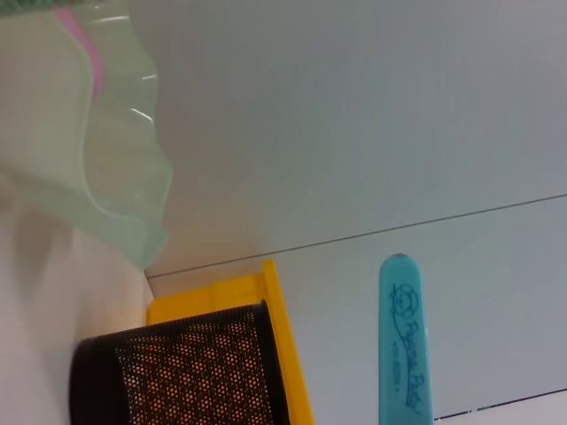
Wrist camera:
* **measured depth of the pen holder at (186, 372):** 277 millimetres
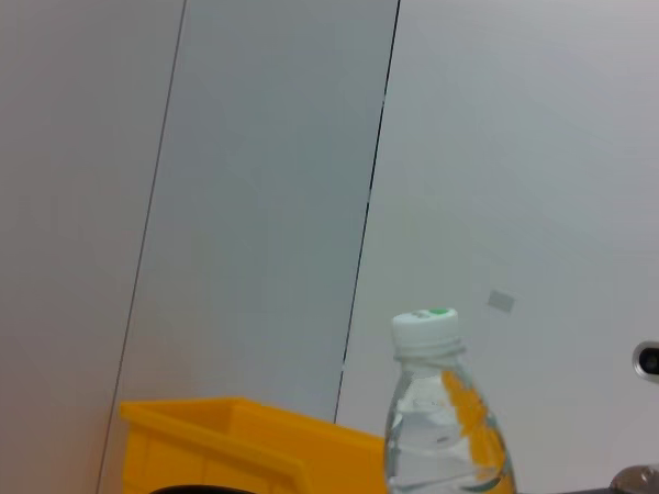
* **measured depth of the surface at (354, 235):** 900 millimetres
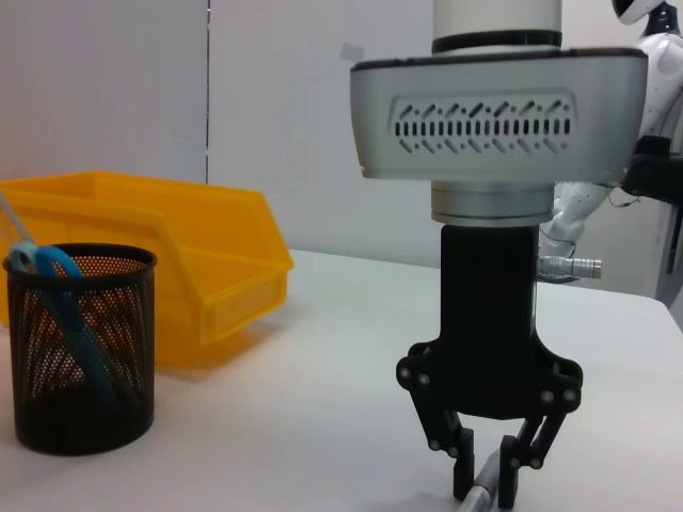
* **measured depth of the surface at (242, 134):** 890 millimetres
